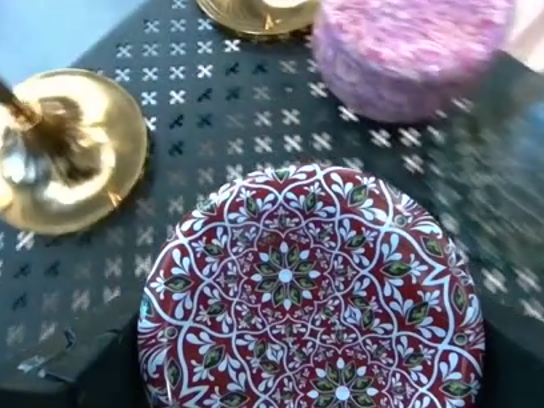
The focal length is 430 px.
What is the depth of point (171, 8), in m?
0.18
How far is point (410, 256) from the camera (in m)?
0.07
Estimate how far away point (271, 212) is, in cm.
7.8
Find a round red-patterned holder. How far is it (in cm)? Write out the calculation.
Pixel: (312, 340)
Edges: (140, 316), (480, 316)
Size in the image = 480 − 140 = 340 px
Physical size ≈ 6.0 cm
Distance = focal length × physical size ÷ size in the image = 430 × 6.0 ÷ 340 = 7.6 cm
